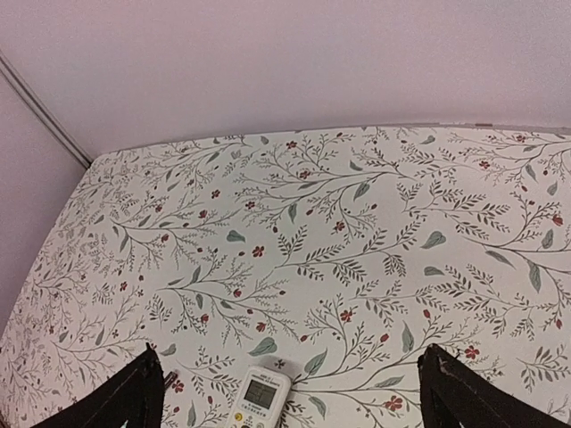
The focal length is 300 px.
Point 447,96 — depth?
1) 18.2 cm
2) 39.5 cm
2

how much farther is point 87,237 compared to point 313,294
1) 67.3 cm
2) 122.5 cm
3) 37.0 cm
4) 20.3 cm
4

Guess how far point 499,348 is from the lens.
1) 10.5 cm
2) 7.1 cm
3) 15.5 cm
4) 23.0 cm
4

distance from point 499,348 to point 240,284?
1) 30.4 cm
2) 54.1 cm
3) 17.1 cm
1

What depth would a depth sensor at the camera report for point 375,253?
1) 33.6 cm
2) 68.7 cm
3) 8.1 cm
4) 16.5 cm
1

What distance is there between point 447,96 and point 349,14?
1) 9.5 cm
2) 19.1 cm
2

